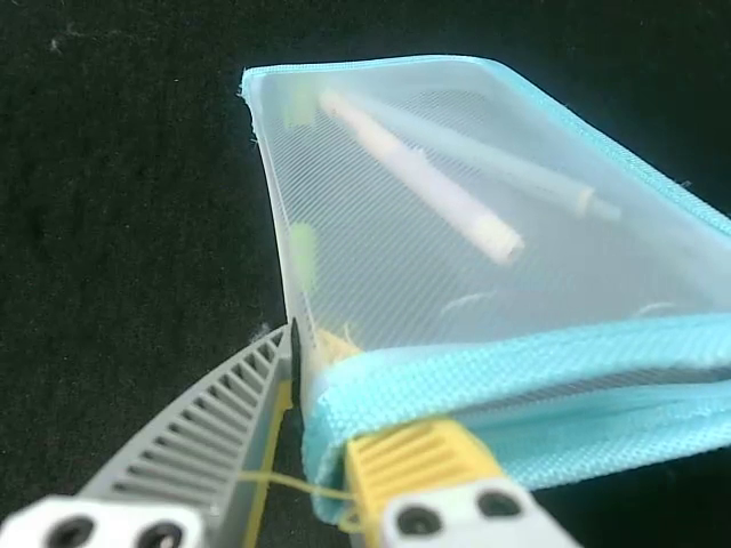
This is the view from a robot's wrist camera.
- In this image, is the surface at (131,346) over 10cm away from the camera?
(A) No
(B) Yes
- B
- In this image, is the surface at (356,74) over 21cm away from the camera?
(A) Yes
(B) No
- A
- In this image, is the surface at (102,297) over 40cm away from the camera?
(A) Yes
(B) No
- B
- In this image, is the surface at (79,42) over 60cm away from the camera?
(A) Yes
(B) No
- B
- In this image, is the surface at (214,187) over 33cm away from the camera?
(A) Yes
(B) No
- B
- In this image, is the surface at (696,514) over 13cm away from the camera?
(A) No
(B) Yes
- B
